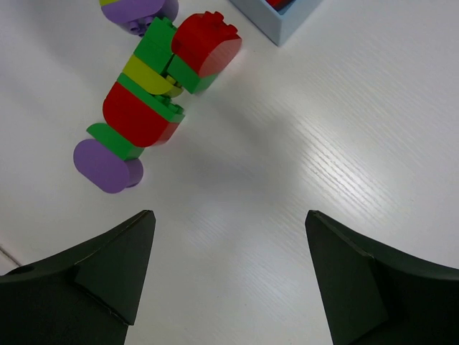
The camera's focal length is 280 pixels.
[request] Is it at most 30 centimetres in a straight line from the gripper's fingertips to the lime green lego near (102,132)?
1) No
2) Yes
[reply] 2) Yes
[request] How must the purple lego near (112,174) translate in the camera frame (left/right, up/down, forward/back) to arrive where the lime green lego near (102,132) is?
1) 0.7 centimetres to the left, 4.0 centimetres up and 0.5 centimetres back
2) 0.7 centimetres to the left, 4.0 centimetres down and 0.5 centimetres back
[reply] 1) 0.7 centimetres to the left, 4.0 centimetres up and 0.5 centimetres back
